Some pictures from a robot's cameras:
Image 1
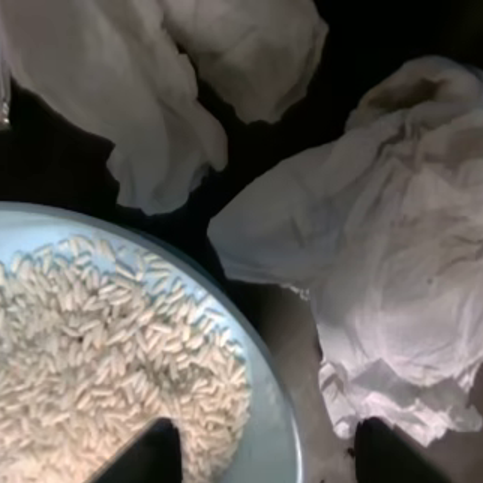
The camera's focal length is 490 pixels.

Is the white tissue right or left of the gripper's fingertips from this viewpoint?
Right.
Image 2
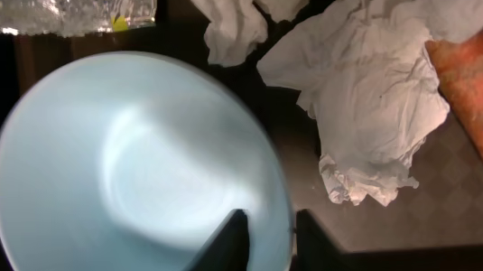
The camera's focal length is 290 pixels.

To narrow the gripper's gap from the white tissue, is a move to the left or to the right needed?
Right.
